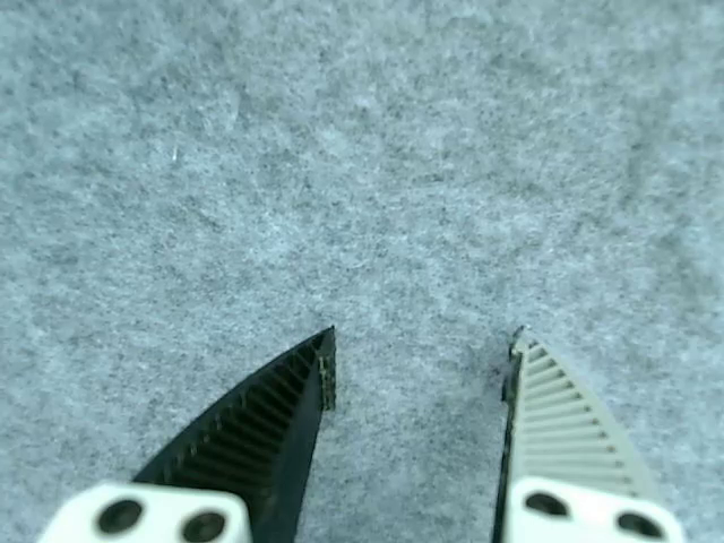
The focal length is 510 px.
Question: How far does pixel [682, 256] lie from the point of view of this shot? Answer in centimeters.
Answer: The depth is 12.0 centimeters.

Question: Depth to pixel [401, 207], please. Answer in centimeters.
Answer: The camera is 11.7 centimeters from pixel [401, 207].

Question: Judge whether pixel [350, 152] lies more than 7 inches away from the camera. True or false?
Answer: false

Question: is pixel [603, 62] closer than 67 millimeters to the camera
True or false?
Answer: false

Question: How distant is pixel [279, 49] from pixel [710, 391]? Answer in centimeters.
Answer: I get 13.5 centimeters.

